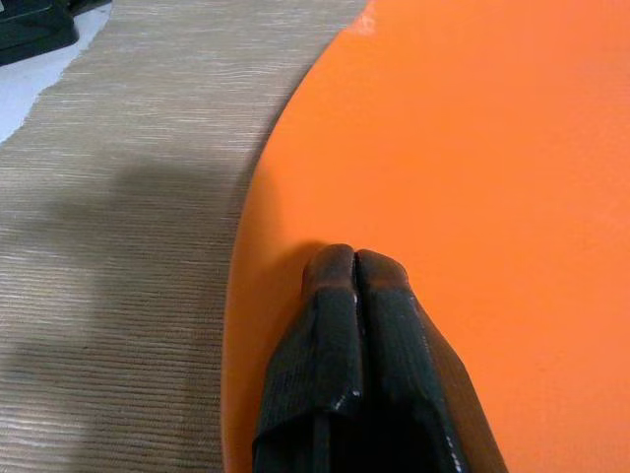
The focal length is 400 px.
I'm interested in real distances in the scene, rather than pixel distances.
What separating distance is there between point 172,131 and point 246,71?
5.0 centimetres

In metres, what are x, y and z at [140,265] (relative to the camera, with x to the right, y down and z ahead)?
(-0.058, 0.009, 0.129)

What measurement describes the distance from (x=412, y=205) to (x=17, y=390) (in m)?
0.122

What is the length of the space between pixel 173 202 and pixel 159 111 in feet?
0.196

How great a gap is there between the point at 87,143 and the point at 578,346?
0.631 feet

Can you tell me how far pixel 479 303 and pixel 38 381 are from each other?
4.75 inches

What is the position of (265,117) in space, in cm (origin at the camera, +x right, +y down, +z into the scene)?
(-2.3, -5.2, 16.9)

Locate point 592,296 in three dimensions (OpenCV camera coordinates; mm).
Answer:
(72, 15, 103)

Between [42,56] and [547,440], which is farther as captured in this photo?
[42,56]

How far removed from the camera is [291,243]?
0.117 m

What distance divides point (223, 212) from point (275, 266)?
37 mm

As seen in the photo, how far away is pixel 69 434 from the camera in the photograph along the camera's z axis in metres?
0.100

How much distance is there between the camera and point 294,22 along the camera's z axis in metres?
0.217

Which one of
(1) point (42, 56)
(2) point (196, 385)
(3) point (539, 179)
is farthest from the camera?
(1) point (42, 56)

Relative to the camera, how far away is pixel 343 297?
0.229 ft

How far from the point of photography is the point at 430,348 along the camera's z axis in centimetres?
6.3

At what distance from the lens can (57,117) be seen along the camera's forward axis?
18.6 cm

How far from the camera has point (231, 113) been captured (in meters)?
0.174

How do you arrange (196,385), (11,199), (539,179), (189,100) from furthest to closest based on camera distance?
(189,100)
(11,199)
(539,179)
(196,385)

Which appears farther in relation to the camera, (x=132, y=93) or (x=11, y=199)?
(x=132, y=93)

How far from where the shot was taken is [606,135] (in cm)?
13.3

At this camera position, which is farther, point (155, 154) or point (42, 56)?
point (42, 56)

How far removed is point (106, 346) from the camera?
11.3 centimetres
